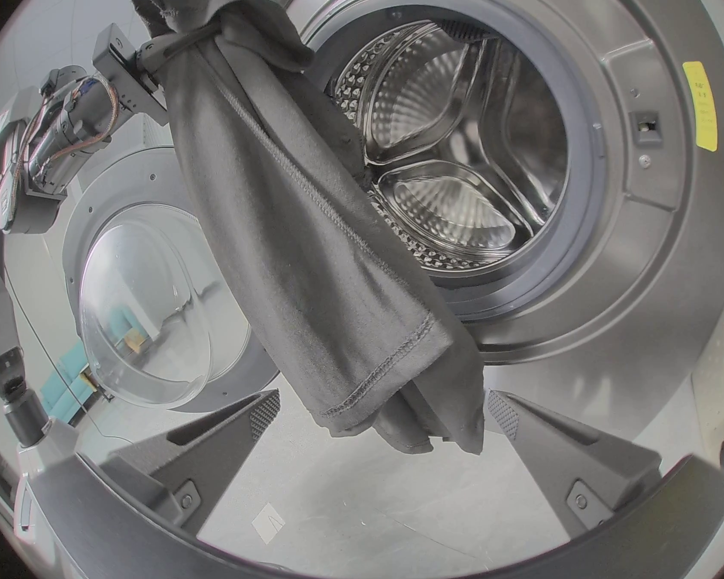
Please determine how far apart the spot at pixel 442,203 and the spot at pixel 498,471 are. (in mm) No need to be exact. Answer: 549 mm
Can you tell me whether the spot at pixel 498,471 or the spot at pixel 442,203 is closer to the camera? Answer: The spot at pixel 498,471
For the spot at pixel 216,293 and the spot at pixel 572,191, which is farther from the camera? Answer: The spot at pixel 216,293
Depth of the spot at pixel 405,161 minus depth of the spot at pixel 183,332 in mm? No need to be exact. Answer: 138 mm
Tell me how far into the scene the spot at pixel 498,285 sits, measured from the camera. (in mm) No need to be exact. Answer: 201 mm
How far apart, point to point, are the spot at pixel 498,285 and the spot at pixel 216,293 in mm? No need to be exact. Answer: 367 mm
